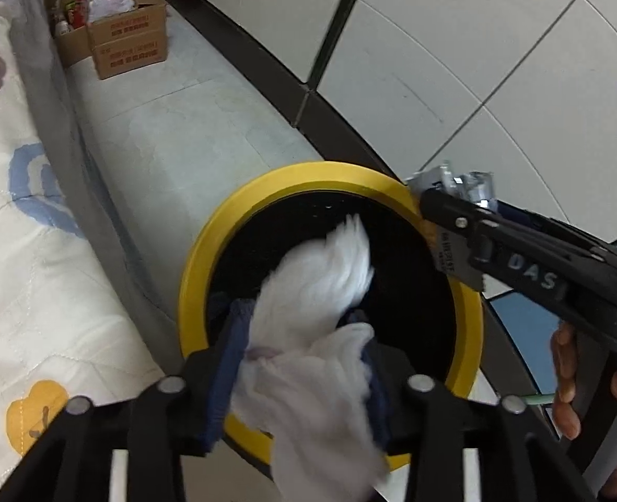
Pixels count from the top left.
- distance pixel column 318, row 212 to the yellow-rimmed bin at column 242, row 201: 101 mm
- camera range to the yellow-rimmed bin at column 242, row 201: 250 mm
- sensor-to-pixel column 377, row 237 distance: 348 mm
- depth at pixel column 67, row 100: 468 mm
- 3D dist pixel column 245, row 174 to pixel column 377, row 237: 641 mm
- pixel column 67, row 100–pixel column 315, row 87 distance: 649 mm
